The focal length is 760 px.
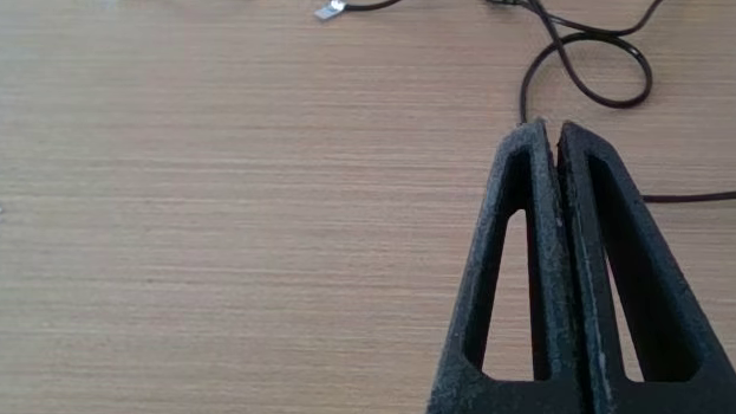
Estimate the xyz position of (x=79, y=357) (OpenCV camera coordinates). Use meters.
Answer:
(-0.112, 0.059, 0.332)

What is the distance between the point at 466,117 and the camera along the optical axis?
39.5 cm

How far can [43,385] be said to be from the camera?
1.070ft

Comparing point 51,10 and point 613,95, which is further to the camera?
point 51,10

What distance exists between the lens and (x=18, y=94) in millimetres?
449

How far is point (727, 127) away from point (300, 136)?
218 mm

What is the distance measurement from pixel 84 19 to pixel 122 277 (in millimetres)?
206

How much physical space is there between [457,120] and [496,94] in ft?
0.092

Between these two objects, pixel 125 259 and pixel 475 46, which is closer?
pixel 125 259

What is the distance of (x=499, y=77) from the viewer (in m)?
0.411

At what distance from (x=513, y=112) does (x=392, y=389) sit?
16.4 cm

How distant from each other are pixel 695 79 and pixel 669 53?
24mm

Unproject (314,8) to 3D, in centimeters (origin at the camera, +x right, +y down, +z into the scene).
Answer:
(-2.9, -12.0, 47.1)

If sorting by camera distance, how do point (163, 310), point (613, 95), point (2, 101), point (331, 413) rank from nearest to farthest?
point (331, 413), point (163, 310), point (613, 95), point (2, 101)

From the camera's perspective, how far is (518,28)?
0.438 meters

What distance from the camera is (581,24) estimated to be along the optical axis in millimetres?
435

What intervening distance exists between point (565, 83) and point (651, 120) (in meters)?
0.051

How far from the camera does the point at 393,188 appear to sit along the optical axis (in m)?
0.369

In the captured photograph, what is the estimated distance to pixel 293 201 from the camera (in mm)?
372

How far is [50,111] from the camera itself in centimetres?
43.5

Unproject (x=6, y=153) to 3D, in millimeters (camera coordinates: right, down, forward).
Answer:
(-177, -28, 418)

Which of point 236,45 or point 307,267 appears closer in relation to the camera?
point 307,267

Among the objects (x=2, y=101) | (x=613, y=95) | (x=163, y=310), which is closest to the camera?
(x=163, y=310)
